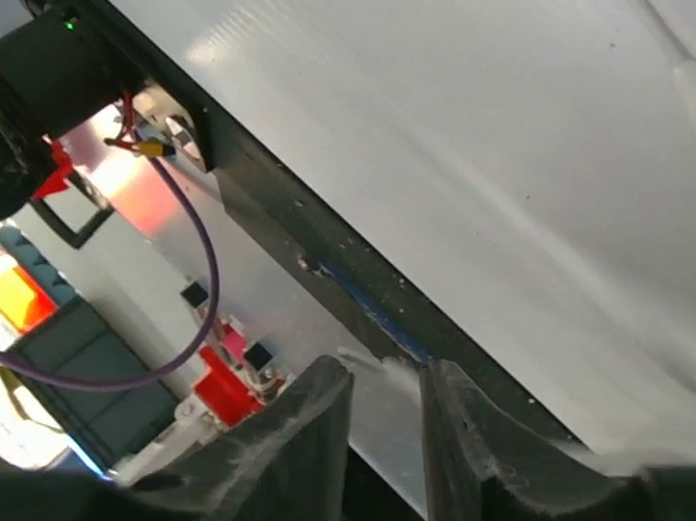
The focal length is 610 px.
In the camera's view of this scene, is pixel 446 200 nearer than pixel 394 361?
Yes

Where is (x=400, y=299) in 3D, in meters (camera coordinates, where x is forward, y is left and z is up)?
(0.326, -0.029, -0.021)

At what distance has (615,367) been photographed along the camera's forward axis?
0.695ft

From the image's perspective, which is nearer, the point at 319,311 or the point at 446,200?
the point at 446,200

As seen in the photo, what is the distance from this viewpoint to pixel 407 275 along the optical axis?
29.9cm

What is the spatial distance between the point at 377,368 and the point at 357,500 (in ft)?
2.271

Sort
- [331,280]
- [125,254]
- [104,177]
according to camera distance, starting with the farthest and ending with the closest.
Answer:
[125,254] → [104,177] → [331,280]

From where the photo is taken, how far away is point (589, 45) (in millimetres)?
134

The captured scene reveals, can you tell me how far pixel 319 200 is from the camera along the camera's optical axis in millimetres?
318

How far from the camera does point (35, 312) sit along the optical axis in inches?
101.81

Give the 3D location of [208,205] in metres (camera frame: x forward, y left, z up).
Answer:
(0.494, 0.109, 0.043)

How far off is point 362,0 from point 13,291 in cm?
283.5

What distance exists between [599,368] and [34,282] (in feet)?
8.969

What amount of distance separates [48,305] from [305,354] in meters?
2.270

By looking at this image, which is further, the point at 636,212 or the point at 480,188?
the point at 480,188

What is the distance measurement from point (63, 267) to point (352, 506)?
1.838 m

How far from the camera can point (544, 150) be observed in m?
0.167

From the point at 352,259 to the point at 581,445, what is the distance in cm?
15.3

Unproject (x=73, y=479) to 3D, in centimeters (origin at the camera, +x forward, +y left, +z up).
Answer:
(3.4, 1.5, -1.2)

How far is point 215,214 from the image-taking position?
0.496 m

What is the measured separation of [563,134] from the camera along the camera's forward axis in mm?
157

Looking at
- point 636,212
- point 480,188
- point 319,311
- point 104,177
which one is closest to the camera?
point 636,212

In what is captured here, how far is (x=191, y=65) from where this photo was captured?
1.054 feet
